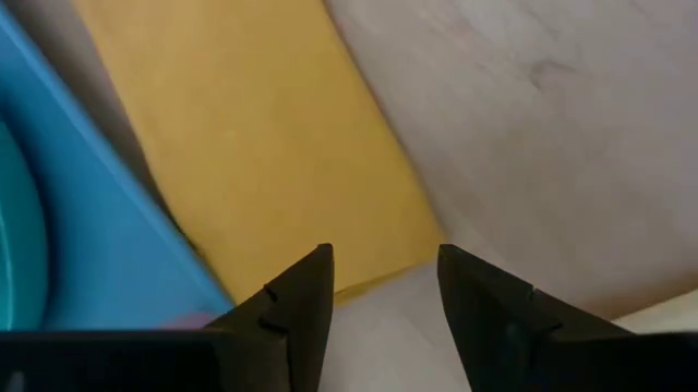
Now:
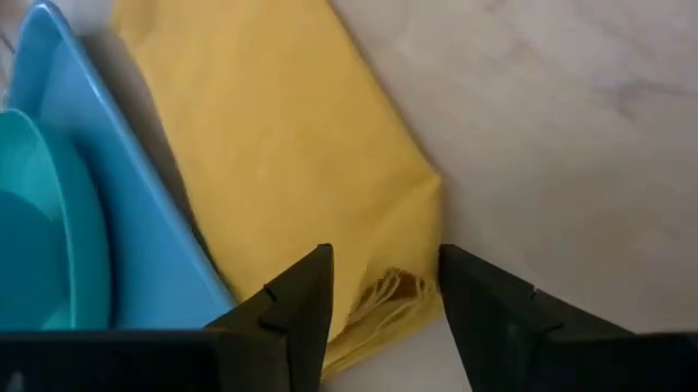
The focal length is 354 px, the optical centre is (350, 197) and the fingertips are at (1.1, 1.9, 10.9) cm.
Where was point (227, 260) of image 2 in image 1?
[193, 224]
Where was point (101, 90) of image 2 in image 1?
[28, 47]
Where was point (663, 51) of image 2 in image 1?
[570, 35]
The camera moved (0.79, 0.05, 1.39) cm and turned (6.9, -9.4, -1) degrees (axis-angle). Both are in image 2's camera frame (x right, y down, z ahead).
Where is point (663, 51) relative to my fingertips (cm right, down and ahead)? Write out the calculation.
Same point in image 1: (570, 35)
Lens distortion: small
With the camera's turn undone = (570, 35) rotated by (-6.9, 9.4, 1) degrees = (649, 72)
Disparity in y = 72 - 51 = 21 px
Pixels from centre = 72 - 197 = -125 px
Depth = (focal length * move down - pixels from centre * move ahead) / disparity = (354 * 0.05 - (-125) * 1.39) / 21 = (17.7 - (-173.75)) / 21 = 191.45 / 21 = 9.1 cm
Right of the camera = (x - centre x) * depth / focal length = (663 - 350) * 9.1 / 354 = 8.0 cm
Down from the camera = (y - centre y) * depth / focal length = (51 - 197) * 9.1 / 354 = -3.8 cm
From the fingertips = (right, down, depth) - fingertips = (8.0, -3.8, 9.1) - (1.1, 1.9, 10.9) = (6.9, -5.7, -1.8) cm
Between the fingers? no
